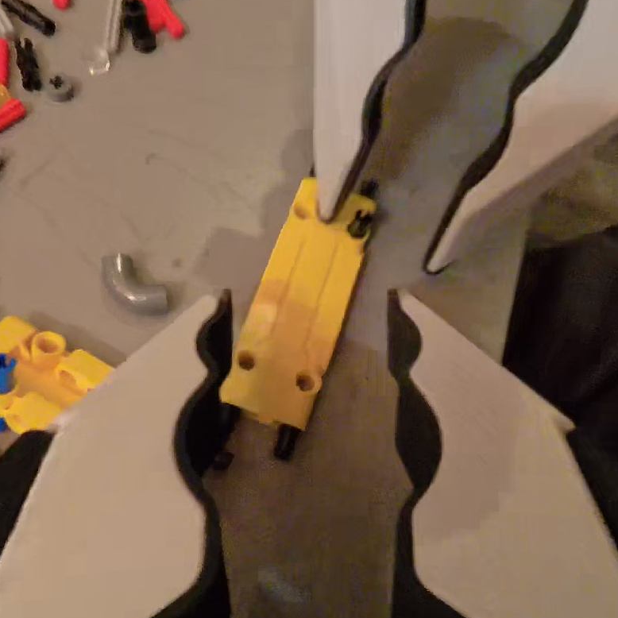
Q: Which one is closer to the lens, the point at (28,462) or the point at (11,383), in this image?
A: point at (28,462)
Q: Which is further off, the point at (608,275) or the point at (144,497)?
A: point at (608,275)
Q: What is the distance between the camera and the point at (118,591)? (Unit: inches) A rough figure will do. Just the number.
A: 3
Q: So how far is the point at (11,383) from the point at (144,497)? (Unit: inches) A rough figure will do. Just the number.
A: 3
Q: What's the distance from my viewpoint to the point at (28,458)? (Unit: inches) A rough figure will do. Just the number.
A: 3
